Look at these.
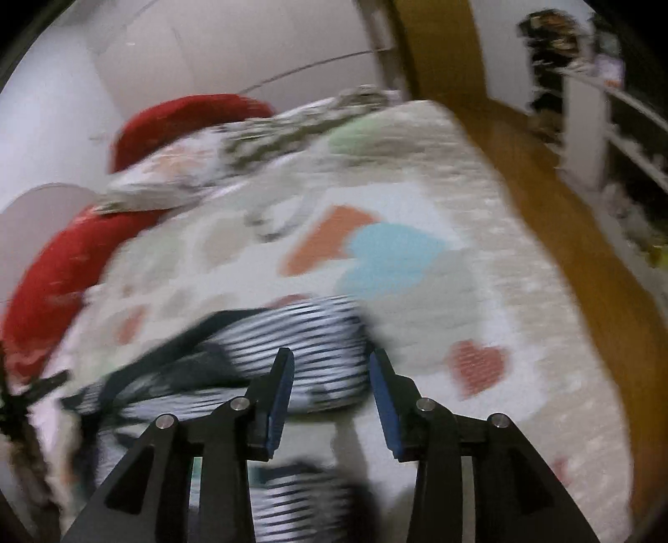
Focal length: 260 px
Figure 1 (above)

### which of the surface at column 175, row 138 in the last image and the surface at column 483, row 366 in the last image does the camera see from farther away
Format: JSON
{"result": "surface at column 175, row 138 in the last image"}

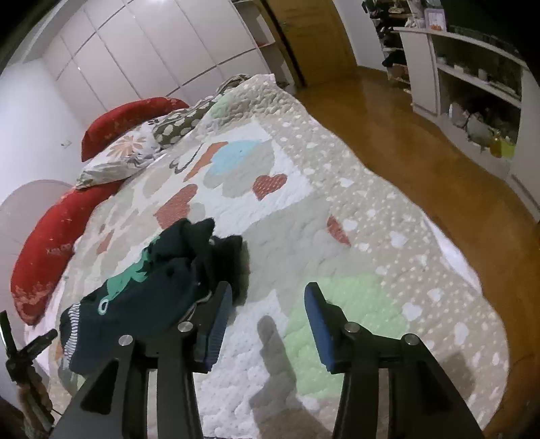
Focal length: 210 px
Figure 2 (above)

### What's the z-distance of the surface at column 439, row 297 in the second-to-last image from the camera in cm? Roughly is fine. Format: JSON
{"result_cm": 19}

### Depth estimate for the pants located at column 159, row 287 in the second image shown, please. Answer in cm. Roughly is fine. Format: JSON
{"result_cm": 19}

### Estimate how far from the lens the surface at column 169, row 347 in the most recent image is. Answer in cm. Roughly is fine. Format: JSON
{"result_cm": 6}

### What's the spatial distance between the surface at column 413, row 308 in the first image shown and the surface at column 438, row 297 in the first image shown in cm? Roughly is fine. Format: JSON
{"result_cm": 2}

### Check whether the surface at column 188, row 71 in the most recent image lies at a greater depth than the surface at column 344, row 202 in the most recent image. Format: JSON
{"result": true}

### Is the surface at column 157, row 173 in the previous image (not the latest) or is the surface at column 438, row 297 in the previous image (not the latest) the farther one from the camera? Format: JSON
{"result": "surface at column 157, row 173 in the previous image (not the latest)"}

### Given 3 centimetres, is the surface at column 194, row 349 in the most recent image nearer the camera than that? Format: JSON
{"result": false}

